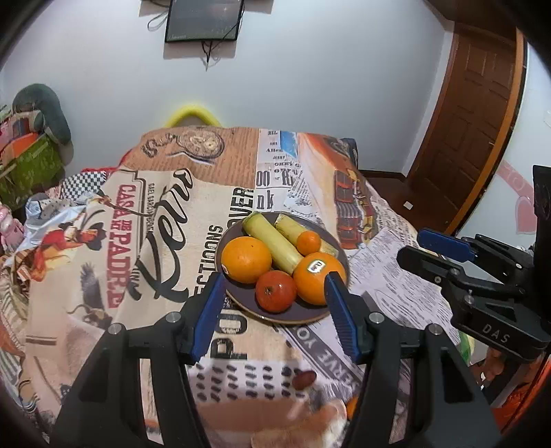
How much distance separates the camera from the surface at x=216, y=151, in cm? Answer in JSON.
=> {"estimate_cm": 49.7}
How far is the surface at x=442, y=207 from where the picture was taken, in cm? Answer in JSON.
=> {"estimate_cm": 157.3}
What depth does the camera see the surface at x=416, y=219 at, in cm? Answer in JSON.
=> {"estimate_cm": 154.5}
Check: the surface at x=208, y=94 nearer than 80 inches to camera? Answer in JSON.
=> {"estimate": true}
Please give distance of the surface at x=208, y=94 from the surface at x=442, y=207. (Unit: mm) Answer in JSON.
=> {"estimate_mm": 2147}
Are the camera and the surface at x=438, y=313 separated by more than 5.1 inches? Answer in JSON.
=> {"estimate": true}
